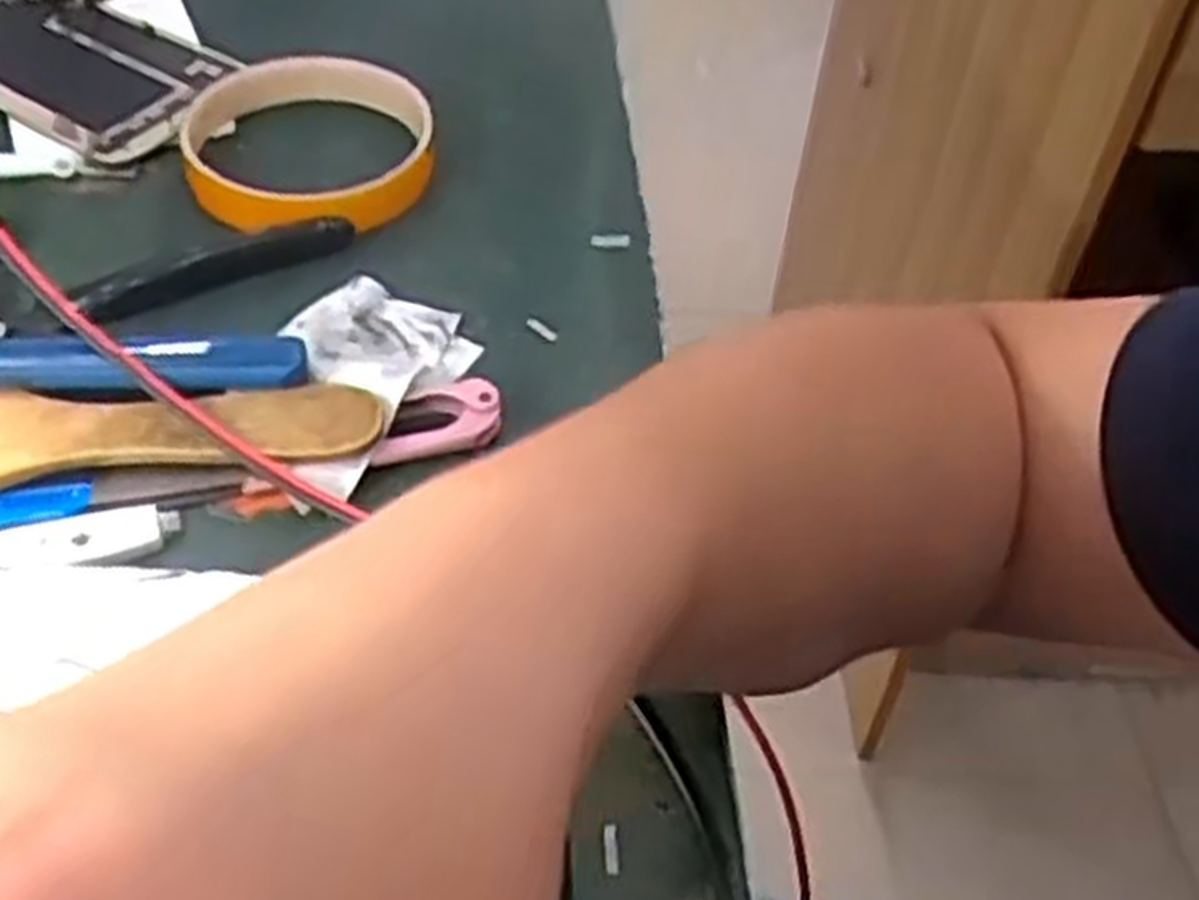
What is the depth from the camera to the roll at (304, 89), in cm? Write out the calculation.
Edge pixels: (178, 143), (434, 143)
Physical size parallel to the image plane ≈ 8.5 cm
Size in the image = 434 − 178 = 256 px
Focal length ≈ 1290 px
Distance = focal length × physical size / size in the image = 1290 × 8.5 / 256 = 42.8 cm
